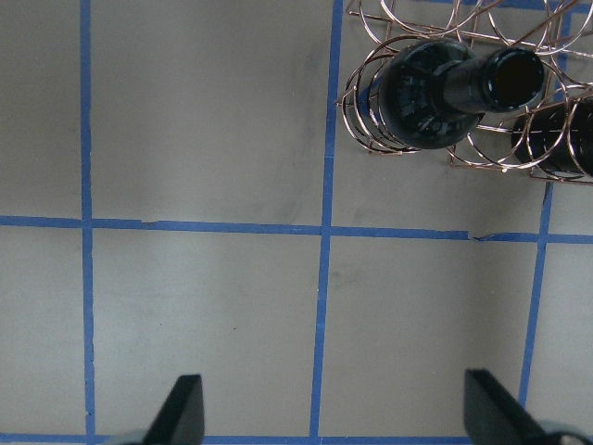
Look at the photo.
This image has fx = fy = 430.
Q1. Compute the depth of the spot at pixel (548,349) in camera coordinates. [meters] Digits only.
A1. 0.482

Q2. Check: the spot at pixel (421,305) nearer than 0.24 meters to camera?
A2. No

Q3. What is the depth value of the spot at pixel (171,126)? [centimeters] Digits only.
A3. 42.5

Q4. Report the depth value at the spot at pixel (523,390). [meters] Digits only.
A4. 0.488

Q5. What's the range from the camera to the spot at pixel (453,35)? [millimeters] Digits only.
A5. 428

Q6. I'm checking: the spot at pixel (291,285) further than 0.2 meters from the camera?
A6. Yes

